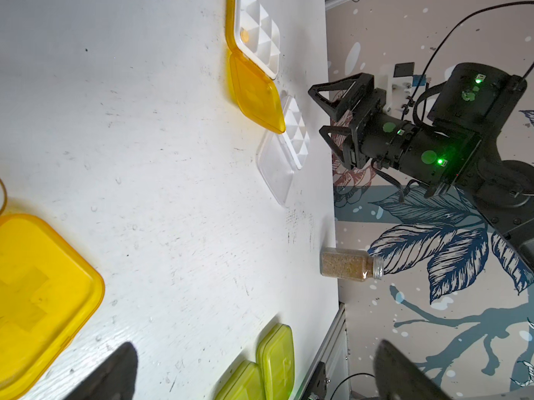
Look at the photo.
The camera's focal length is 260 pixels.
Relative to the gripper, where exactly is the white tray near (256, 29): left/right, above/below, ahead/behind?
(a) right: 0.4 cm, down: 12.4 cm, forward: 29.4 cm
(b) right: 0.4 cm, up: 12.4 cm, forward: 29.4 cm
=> (b) right: 0.4 cm, up: 12.4 cm, forward: 29.4 cm
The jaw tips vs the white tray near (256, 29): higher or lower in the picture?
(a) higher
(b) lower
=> (b) lower
